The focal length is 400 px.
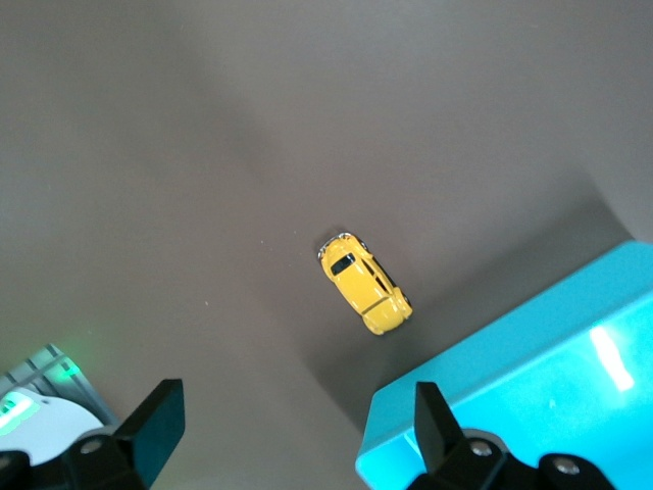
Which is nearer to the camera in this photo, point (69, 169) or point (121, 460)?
point (121, 460)

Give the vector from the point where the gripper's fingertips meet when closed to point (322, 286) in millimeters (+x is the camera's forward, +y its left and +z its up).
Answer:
(241, -5, 19)

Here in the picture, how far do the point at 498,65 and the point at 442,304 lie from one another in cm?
22.3

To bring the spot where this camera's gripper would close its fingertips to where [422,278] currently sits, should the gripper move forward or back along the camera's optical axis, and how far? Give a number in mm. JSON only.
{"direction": "forward", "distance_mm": 226}

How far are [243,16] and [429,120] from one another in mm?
192

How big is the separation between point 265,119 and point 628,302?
32.9 cm

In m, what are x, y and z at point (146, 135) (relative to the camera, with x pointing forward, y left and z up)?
(0.391, 0.182, 0.111)

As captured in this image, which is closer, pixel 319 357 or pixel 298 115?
pixel 298 115

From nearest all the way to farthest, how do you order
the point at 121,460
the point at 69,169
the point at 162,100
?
the point at 121,460, the point at 162,100, the point at 69,169

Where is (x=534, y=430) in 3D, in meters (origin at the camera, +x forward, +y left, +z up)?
(0.407, -0.214, -0.191)

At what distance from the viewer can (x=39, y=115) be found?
1.317 feet

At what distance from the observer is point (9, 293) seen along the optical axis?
45.7 cm

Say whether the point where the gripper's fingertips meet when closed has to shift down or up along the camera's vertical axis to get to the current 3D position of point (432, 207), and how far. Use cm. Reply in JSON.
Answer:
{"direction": "up", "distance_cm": 9.6}

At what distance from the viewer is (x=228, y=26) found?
358 mm

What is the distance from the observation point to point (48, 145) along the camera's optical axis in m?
0.408

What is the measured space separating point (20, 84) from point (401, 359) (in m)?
0.480

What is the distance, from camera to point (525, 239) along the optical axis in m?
0.367

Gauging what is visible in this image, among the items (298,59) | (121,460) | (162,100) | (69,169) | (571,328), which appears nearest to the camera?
(121,460)

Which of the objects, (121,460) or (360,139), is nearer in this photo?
(121,460)

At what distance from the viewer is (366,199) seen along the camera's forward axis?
379 mm

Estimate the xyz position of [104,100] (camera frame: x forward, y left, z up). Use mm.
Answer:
(389, 223, 145)

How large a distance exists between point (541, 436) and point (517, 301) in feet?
0.495

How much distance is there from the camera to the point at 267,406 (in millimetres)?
446

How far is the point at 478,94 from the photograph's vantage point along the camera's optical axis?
344 mm

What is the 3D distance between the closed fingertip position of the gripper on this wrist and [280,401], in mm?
304

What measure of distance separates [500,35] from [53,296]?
0.532 m

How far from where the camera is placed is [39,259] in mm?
441
